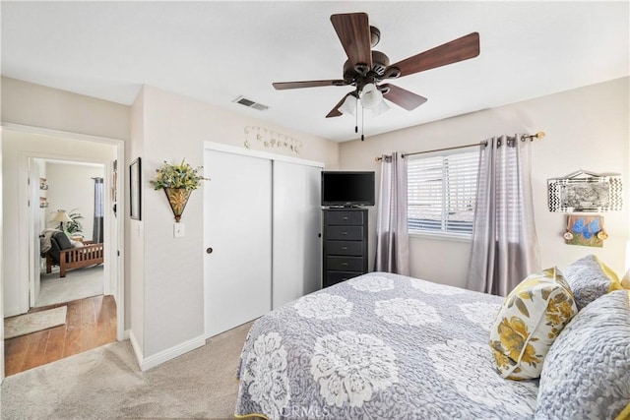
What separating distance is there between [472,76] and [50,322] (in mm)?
4956

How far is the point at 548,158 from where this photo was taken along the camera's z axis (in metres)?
2.27

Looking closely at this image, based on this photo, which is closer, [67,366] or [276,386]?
[276,386]

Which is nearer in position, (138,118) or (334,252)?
(138,118)

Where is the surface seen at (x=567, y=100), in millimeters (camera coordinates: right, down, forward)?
(2212, -957, 2178)

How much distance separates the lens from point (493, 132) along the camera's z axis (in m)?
2.57

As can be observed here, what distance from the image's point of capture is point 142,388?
1877 millimetres

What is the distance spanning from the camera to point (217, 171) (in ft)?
8.66

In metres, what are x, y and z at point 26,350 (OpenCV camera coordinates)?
(-2.67, 1.30, 2.30)

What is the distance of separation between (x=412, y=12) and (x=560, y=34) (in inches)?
37.3

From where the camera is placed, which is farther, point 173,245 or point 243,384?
point 173,245

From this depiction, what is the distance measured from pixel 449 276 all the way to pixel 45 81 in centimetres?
424

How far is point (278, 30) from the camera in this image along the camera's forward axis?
1.46 meters

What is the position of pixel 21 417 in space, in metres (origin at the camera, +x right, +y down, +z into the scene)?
(-1.88, 1.33, 1.59)

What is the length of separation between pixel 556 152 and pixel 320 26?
236cm

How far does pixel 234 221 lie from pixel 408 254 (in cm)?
215

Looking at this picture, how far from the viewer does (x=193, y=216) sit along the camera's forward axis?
7.88 ft

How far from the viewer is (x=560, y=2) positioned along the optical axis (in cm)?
125

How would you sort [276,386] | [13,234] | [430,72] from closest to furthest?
[276,386] → [430,72] → [13,234]

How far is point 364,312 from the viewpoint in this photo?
63.9 inches

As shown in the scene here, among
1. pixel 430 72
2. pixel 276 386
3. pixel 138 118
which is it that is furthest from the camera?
pixel 138 118

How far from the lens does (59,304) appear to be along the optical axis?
3363mm

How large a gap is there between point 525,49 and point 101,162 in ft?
15.5
